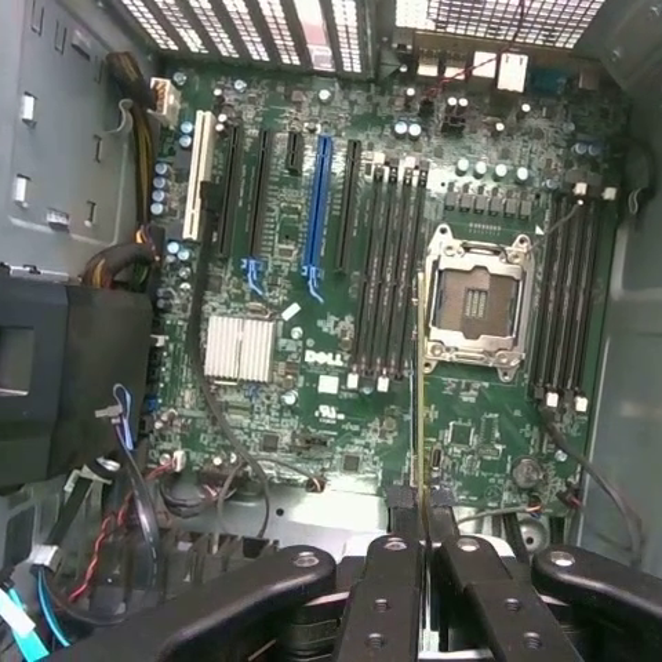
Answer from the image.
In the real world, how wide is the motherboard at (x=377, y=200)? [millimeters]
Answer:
305 mm
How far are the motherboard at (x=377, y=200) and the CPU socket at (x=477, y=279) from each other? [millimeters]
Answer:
My estimate is 88 mm.
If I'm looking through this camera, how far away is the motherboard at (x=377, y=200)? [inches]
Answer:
Looks like 15 in.
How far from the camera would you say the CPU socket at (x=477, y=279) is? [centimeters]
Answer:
Depth: 38 cm.
